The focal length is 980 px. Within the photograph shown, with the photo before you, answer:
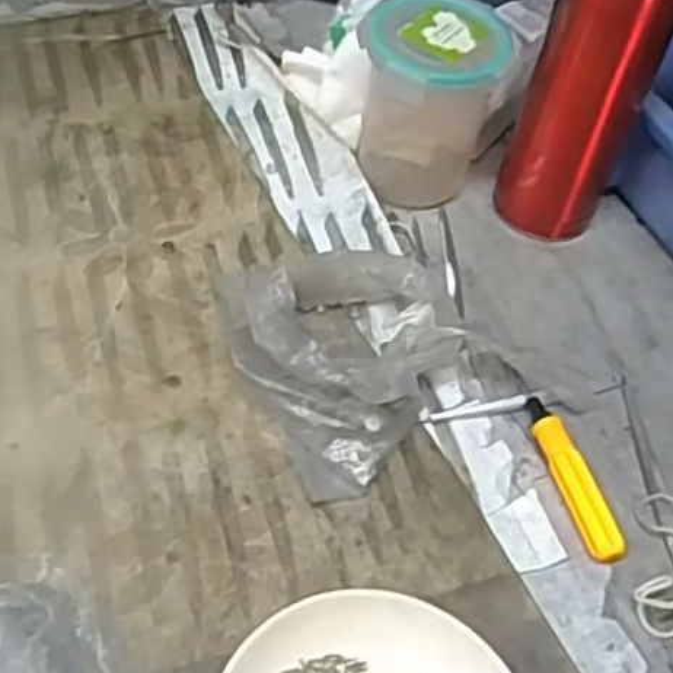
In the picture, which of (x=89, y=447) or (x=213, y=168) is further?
(x=213, y=168)

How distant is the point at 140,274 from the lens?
0.517 m

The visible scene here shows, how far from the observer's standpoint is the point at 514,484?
18.31 inches

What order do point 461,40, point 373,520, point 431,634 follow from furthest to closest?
point 461,40 > point 373,520 > point 431,634

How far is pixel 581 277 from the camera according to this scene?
56.4cm

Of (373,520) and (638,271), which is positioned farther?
(638,271)

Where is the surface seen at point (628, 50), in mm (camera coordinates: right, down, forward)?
(144, -143, 488)

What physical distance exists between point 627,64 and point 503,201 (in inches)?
4.48

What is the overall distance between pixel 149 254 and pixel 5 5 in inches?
9.67

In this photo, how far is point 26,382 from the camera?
465 mm

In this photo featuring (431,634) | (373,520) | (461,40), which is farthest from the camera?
(461,40)

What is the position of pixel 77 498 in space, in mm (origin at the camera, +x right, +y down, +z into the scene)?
(-114, 71, 431)

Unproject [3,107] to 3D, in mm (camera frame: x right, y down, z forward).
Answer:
(-206, -142, 585)

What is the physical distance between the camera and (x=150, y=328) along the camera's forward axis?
0.496 m

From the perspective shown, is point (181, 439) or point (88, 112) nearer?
point (181, 439)

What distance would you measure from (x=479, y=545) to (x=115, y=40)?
412mm

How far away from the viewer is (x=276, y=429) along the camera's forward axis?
468 millimetres

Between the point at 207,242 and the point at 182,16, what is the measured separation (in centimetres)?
21.9

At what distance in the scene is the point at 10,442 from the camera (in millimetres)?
445

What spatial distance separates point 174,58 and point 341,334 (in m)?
0.253

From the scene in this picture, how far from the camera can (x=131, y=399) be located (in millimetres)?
465

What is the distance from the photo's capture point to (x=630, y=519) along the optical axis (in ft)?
1.521

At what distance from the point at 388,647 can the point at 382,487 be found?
0.078 meters
